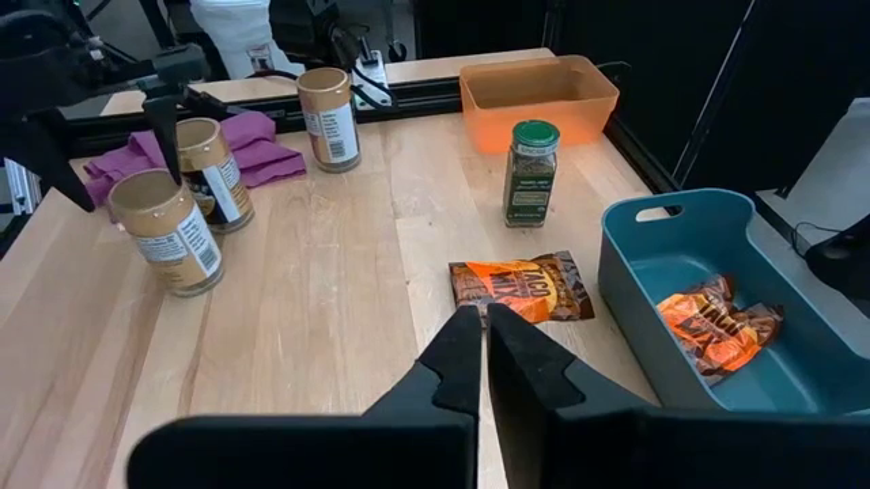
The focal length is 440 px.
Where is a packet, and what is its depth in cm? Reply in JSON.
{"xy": [714, 326], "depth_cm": 36.5}
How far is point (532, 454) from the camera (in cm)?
6.9
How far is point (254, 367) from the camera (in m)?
0.367
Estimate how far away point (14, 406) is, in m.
0.346
